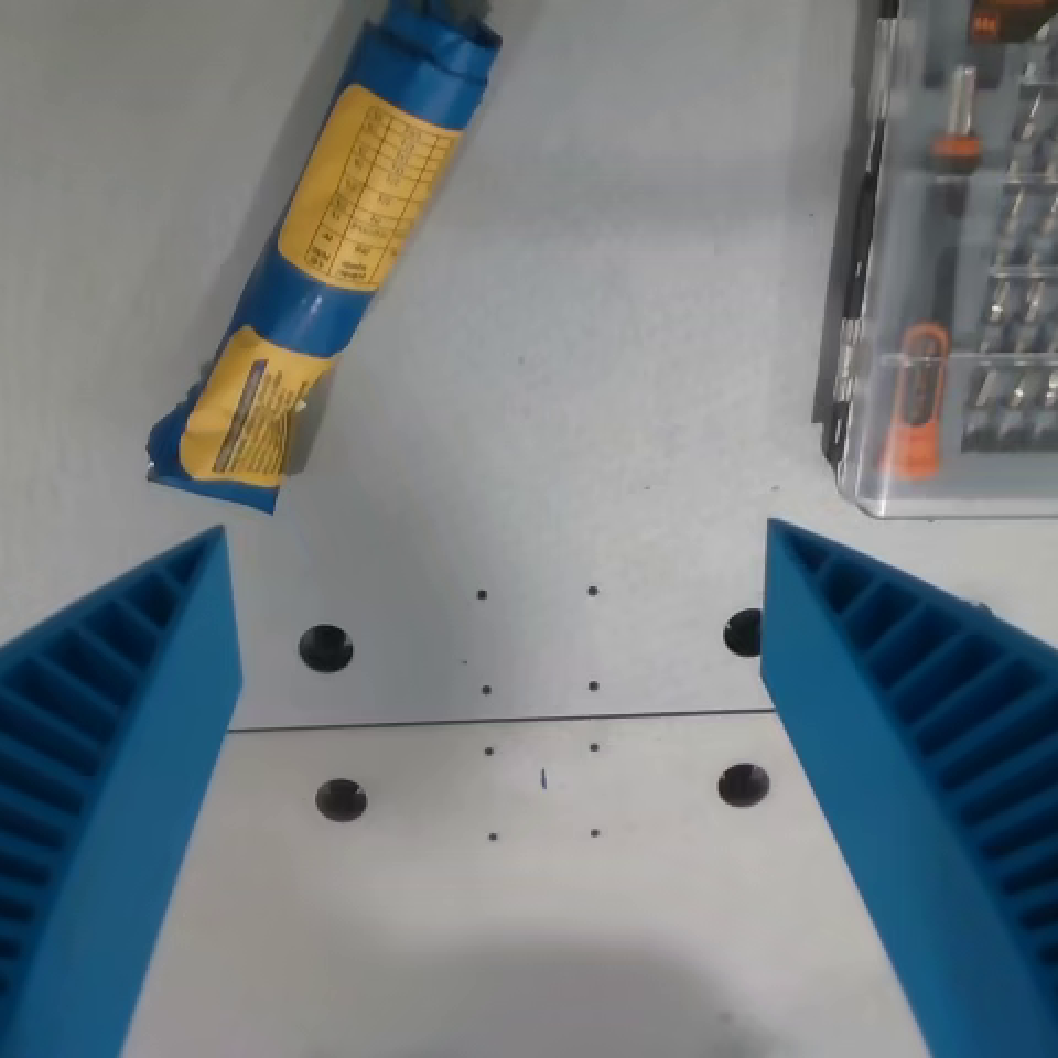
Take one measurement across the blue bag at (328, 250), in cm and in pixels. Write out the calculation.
True span ~ 3.1 cm
Endpoints: (278, 225), (384, 279)
Span in the image = sqrt((384 - 278)**2 + (279 - 225)**2) = 119 px
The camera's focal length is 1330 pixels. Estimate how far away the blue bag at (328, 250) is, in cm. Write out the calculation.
Distance = focal length * true span / span in the image = 1330 * 3.1 / 119 = 34.6 cm
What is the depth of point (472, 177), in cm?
37.8
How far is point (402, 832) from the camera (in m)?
0.48
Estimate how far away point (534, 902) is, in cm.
49.4
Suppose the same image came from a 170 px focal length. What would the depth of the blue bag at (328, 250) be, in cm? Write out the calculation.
Distance = focal length * true span / span in the image = 170 * 3.1 / 119 = 4.4 cm
